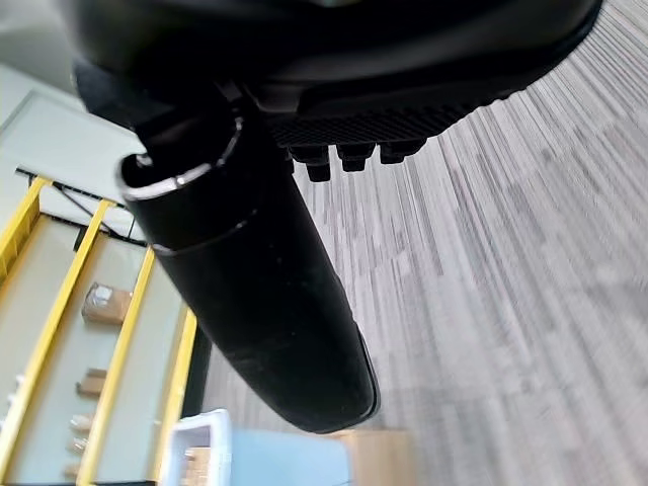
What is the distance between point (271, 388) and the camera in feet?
0.219

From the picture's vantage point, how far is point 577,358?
50.2cm

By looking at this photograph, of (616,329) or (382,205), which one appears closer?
(616,329)

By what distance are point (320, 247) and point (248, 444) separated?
59.4cm

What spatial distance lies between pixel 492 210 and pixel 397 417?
547 mm

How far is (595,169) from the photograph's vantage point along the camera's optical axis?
22.62 inches

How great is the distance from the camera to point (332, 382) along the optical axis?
0.072 meters

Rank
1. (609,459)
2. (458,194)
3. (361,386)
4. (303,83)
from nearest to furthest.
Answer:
(303,83), (361,386), (609,459), (458,194)

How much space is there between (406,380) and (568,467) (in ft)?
1.116

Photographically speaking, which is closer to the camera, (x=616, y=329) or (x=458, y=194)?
(x=616, y=329)

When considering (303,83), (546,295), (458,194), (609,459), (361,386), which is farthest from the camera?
(458,194)

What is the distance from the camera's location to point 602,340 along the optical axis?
48.4 cm

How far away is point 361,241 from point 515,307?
55.9cm

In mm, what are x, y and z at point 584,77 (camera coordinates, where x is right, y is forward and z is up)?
(553, 645, 372)

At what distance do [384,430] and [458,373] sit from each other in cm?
25.1

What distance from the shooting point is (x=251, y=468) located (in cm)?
50.3

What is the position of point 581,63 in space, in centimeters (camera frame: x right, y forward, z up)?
(56.0, 65.9, 41.2)

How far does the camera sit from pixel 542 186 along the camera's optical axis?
2.113 ft

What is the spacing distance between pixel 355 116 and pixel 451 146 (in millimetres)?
945

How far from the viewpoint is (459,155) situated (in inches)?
33.73

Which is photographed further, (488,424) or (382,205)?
(382,205)

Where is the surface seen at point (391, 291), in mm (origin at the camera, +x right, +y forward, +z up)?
(199, 901, -112)

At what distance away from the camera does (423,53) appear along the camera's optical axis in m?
0.050
